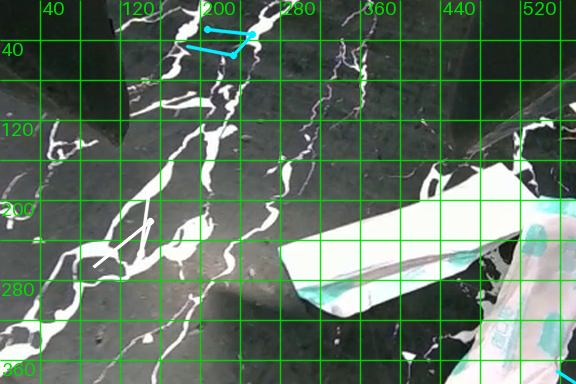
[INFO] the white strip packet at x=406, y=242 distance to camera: 178 millimeters.
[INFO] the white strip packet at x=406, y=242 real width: 27 millimeters.
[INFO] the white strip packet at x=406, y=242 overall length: 85 millimeters.
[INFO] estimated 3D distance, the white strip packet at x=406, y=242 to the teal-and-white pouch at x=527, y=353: 48 millimeters.
